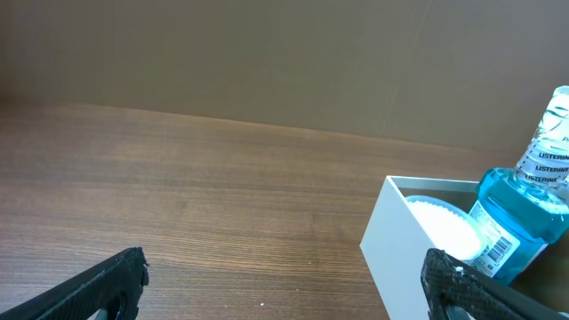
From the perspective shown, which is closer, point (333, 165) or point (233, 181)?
point (233, 181)

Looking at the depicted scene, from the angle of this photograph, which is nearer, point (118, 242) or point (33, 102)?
point (118, 242)

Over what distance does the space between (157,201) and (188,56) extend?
1.014ft

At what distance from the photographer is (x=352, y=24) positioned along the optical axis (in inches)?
20.64

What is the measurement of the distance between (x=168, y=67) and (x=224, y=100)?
0.122 m

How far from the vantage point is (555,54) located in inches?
22.17

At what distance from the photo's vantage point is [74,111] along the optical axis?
54.4 cm

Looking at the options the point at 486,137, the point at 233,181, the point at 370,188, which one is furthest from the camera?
the point at 486,137

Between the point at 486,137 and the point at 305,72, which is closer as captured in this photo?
the point at 305,72

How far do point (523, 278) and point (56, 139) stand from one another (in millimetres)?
668

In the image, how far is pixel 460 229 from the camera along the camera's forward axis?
10.67 inches

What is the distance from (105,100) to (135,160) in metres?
0.238

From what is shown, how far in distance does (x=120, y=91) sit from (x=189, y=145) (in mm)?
214

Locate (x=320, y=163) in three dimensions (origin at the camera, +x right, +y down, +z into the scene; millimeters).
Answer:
(63, 4, 507)

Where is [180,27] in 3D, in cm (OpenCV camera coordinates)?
(-18.9, -24.2, 51.8)

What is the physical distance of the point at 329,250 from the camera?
334 millimetres

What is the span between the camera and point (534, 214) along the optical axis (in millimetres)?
236

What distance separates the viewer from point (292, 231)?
0.352 meters

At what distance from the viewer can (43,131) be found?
46.8cm

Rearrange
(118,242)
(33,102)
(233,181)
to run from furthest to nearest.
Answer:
(33,102)
(233,181)
(118,242)

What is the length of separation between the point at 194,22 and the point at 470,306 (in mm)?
566

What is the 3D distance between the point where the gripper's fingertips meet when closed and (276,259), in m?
0.228

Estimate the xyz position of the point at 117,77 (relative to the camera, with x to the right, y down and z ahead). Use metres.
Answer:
(-0.326, -0.163, 0.560)

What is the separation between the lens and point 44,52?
53.2 cm

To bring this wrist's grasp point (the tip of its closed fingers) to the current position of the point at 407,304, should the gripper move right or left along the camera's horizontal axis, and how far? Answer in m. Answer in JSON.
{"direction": "right", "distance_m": 0.105}

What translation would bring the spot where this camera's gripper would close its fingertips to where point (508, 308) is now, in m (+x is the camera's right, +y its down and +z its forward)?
(0.048, -0.003, -0.036)

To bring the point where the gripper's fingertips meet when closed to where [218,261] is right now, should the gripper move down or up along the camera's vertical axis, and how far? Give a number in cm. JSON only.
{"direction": "down", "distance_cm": 7.0}
